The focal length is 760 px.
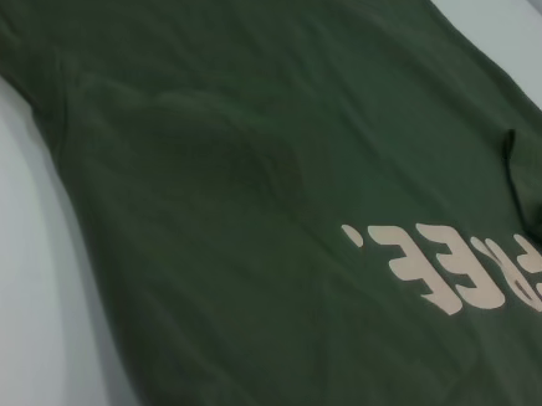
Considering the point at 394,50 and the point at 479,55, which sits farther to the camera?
the point at 479,55

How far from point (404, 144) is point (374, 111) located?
2.9 cm

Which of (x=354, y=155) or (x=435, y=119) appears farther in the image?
(x=435, y=119)

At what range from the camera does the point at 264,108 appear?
1.299 ft

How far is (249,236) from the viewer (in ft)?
1.017

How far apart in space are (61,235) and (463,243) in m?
0.237

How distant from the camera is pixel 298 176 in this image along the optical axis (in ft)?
1.203

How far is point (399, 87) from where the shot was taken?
0.524 metres

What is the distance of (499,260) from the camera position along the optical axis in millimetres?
428

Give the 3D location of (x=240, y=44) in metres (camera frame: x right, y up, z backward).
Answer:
(-0.018, 0.091, -0.435)

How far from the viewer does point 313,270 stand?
1.051 ft

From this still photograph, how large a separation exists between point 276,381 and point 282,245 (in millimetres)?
74

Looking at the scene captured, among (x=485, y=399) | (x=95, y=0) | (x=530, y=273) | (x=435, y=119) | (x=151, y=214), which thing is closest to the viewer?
(x=151, y=214)

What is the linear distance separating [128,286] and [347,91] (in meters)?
0.260

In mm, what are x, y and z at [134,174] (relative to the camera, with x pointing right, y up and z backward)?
(-53, 11, -293)

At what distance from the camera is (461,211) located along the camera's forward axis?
1.461 ft

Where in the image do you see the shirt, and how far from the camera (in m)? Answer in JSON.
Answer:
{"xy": [257, 159], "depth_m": 0.354}

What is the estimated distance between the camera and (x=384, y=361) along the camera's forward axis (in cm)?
30.4
